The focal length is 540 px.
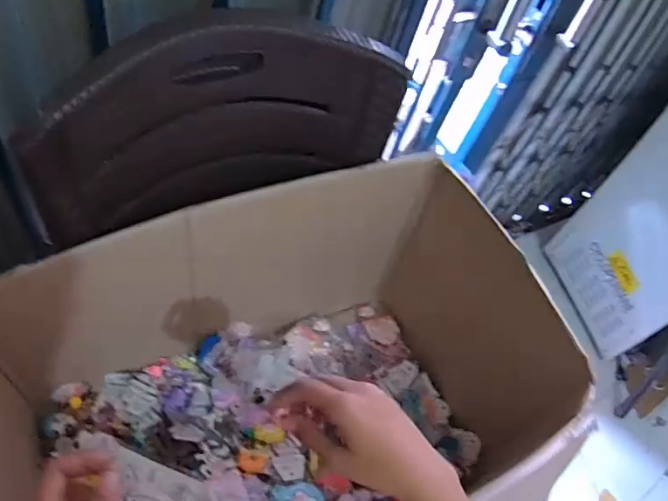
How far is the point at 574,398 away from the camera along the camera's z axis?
1.601 m

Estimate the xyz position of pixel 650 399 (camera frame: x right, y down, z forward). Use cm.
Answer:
(119.5, 46.1, 167.3)

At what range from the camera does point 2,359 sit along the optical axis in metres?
0.496

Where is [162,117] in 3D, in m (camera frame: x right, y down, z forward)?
(-0.158, -0.132, 0.492)

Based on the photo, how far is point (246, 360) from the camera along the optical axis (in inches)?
27.87

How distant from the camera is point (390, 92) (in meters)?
0.567

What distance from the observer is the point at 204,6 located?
56.7 cm

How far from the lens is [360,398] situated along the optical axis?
0.341m

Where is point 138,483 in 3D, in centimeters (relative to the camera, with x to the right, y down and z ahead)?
(-22.2, 27.1, 55.5)

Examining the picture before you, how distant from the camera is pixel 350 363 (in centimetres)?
74.1

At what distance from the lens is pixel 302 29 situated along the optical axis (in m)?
0.580

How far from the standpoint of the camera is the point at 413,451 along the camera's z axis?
1.078 feet
